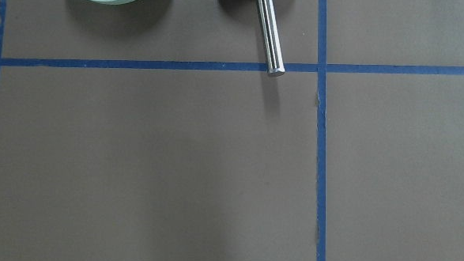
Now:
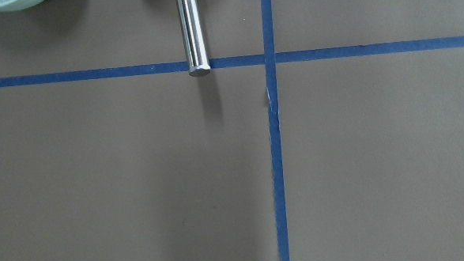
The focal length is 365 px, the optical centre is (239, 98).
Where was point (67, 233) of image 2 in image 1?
[139, 196]
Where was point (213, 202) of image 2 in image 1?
[267, 180]
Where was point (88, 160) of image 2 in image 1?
[163, 137]
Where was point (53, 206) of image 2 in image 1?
[128, 172]
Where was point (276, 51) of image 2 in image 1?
[327, 62]
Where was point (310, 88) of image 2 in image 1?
[352, 95]
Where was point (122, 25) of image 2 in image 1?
[200, 27]
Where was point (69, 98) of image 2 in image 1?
[150, 83]
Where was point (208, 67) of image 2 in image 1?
[283, 70]
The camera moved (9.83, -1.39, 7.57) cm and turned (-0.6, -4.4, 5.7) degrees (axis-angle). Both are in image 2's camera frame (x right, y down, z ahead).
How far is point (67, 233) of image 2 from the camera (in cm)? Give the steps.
Match in image 1: (139, 196)
Lens distortion: small
With the camera's turn undone = (139, 196) rotated by (0.6, 4.4, -5.7) degrees = (179, 198)
Shift in x = 179 − 67 = 112 px
Pixels from centre = 179 − 239 = -60 px
Depth = (focal length × move right − pixels from centre × move ahead) ÷ shift = (365 × 9.83 − (-60) × 7.57) ÷ 112 = (3587.95 − (-454.2)) ÷ 112 = 4042.15 ÷ 112 = 36.1 cm
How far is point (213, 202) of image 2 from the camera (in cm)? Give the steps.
Match in image 1: (267, 180)
Lens distortion: small
With the camera's turn undone = (267, 180) rotated by (0.6, 4.4, -5.7) degrees = (303, 172)
Shift in x = 303 − 213 = 90 px
Pixels from centre = 303 − 239 = 64 px
Depth = (focal length × move right − pixels from centre × move ahead) ÷ shift = (365 × 9.83 − 64 × 7.57) ÷ 90 = (3587.95 − 484.48) ÷ 90 = 3103.47 ÷ 90 = 34.5 cm
